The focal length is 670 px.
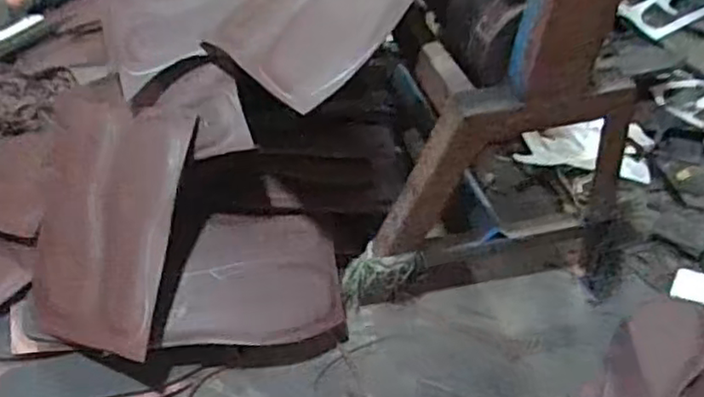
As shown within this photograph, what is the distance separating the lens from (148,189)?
0.678m

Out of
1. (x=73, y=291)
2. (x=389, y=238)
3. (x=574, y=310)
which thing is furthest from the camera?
(x=574, y=310)

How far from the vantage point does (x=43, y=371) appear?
0.670 metres

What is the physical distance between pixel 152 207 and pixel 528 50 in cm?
38.7

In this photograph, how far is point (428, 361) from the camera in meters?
0.788

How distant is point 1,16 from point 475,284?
0.916 m

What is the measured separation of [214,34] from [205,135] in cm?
10.6

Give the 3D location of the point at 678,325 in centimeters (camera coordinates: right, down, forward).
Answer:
(35.4, 14.2, 76.6)

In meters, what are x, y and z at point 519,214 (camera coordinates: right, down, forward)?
(0.233, 0.027, 0.984)

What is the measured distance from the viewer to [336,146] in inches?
30.30

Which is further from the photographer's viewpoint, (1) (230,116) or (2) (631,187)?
(2) (631,187)

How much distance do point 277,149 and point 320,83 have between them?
0.156 metres

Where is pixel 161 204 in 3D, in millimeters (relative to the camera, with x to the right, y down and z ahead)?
(-198, 6, 672)

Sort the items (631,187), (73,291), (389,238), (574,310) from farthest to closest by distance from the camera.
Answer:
(631,187) → (574,310) → (389,238) → (73,291)

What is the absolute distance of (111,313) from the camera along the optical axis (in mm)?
654

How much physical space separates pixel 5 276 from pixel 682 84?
1.084m

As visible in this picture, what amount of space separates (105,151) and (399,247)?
342mm

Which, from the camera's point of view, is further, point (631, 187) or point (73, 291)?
point (631, 187)

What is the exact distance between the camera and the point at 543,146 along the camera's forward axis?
1.092m

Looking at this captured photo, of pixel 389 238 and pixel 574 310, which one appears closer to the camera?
pixel 389 238

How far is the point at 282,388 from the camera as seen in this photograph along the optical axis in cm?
72.6

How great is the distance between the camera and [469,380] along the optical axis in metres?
0.776

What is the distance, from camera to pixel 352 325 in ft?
2.644
